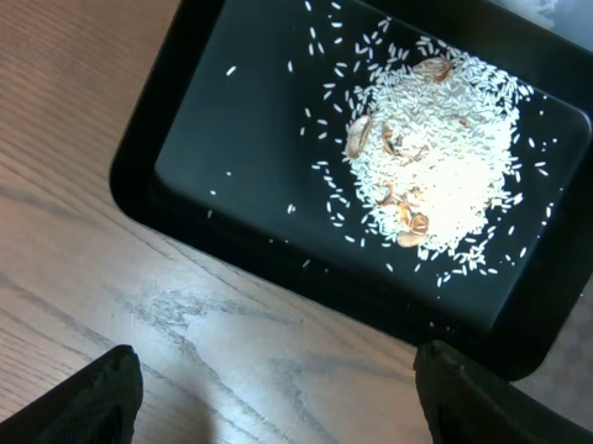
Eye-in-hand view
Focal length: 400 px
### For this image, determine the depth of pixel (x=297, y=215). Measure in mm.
Approximately 258 millimeters

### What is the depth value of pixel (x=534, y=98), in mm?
Approximately 260 millimeters

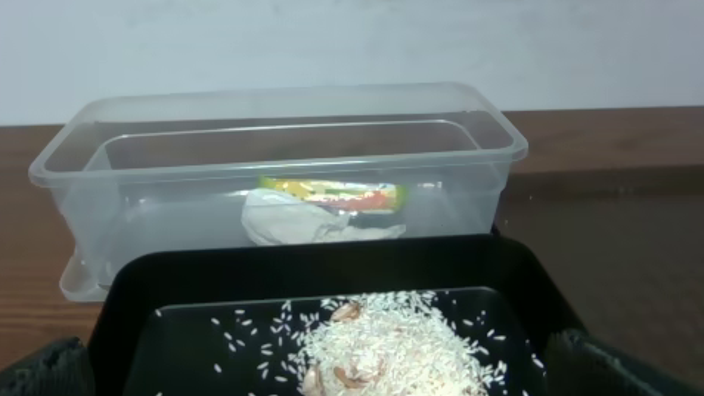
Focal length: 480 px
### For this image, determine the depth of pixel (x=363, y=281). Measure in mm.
Approximately 336 millimeters

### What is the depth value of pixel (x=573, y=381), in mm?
Approximately 91 millimeters

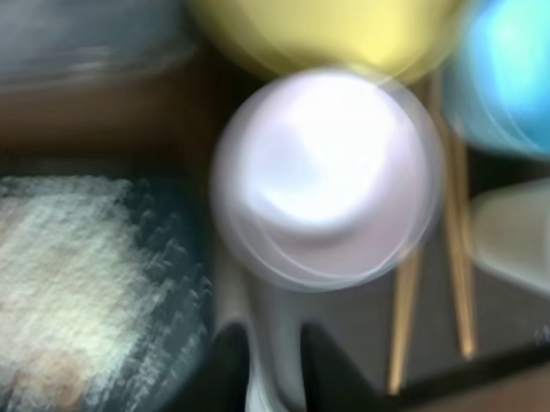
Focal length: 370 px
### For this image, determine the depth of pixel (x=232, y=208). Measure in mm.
Approximately 227 millimeters

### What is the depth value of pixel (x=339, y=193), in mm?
Approximately 248 millimeters

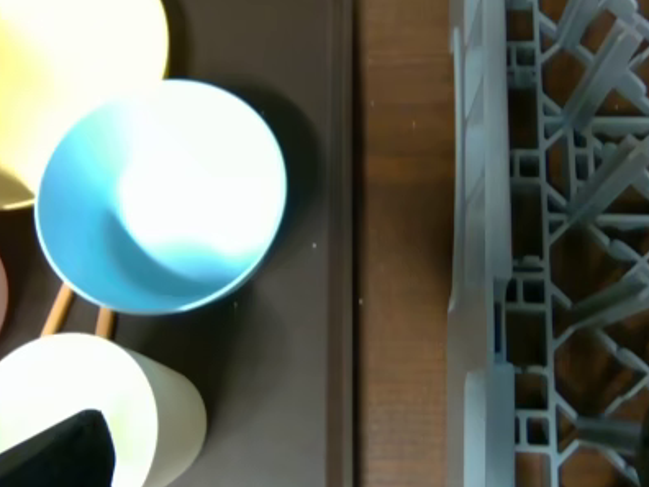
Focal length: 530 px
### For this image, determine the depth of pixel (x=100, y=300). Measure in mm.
Approximately 248 millimeters

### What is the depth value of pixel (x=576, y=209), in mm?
Approximately 250 millimeters

